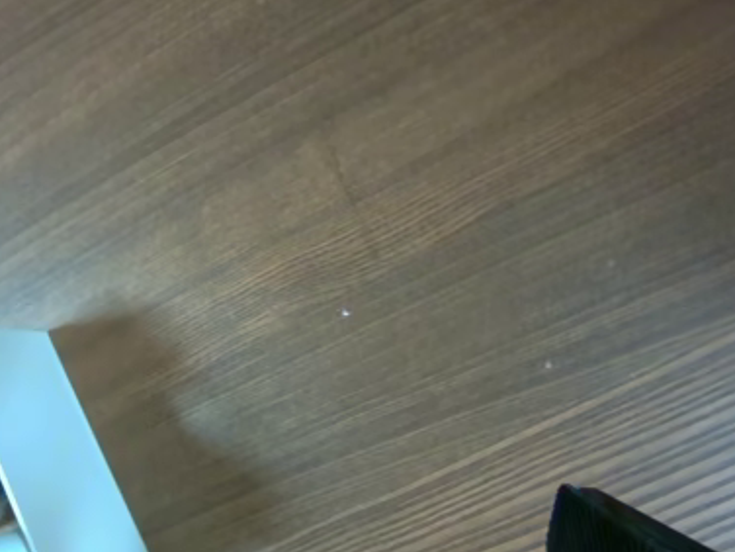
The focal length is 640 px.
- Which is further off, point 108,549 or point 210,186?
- point 210,186
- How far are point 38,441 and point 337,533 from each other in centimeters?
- approx. 18.7 centimetres
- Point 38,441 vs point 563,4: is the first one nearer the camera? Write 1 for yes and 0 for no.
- 1
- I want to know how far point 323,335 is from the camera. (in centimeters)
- approx. 39.9 centimetres
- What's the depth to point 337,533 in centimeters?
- approx. 38.3 centimetres
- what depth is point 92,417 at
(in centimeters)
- approx. 40.8 centimetres
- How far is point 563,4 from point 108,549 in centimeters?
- approx. 43.1 centimetres
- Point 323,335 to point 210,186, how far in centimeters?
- approx. 12.7 centimetres
